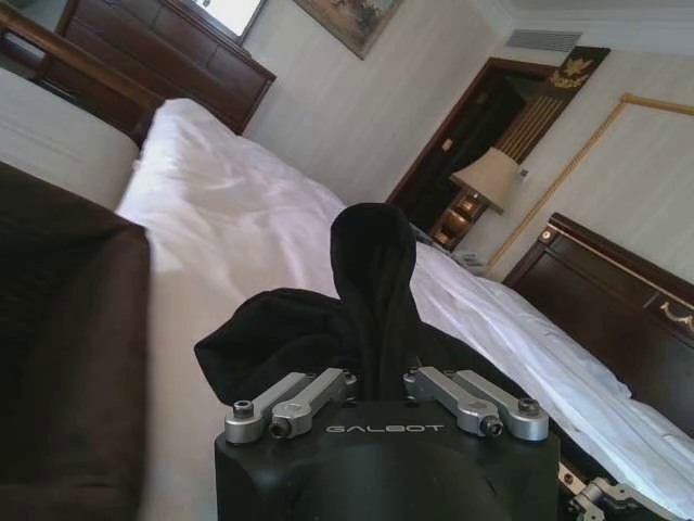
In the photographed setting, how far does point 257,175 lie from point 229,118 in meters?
1.93

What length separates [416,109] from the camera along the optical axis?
3.81m

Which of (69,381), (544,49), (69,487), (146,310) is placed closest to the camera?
(69,487)

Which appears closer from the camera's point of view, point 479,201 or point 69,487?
point 69,487

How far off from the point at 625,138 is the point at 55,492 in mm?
2965

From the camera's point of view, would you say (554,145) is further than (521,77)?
No

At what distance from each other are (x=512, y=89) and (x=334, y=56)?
1.60 meters

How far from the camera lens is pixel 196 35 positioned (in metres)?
2.59

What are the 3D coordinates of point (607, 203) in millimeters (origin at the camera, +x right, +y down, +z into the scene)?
(1446, -347, 2377)

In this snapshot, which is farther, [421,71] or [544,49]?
[421,71]

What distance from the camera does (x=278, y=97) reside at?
133.48 inches

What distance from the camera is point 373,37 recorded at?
339.2 cm

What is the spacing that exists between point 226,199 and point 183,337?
0.50 m

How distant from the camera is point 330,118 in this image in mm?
3611

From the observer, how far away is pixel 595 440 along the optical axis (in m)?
0.99

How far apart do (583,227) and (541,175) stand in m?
0.58

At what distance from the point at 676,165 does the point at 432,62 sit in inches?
84.44

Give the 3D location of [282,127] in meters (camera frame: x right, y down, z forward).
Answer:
(-0.547, -1.137, 3.520)

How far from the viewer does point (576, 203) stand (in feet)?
8.31

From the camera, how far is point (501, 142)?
3205 millimetres

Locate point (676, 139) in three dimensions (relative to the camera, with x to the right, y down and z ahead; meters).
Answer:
(1.716, -0.662, 2.229)

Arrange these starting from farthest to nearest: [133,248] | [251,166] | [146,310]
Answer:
[251,166]
[133,248]
[146,310]

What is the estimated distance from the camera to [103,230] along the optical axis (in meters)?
0.41
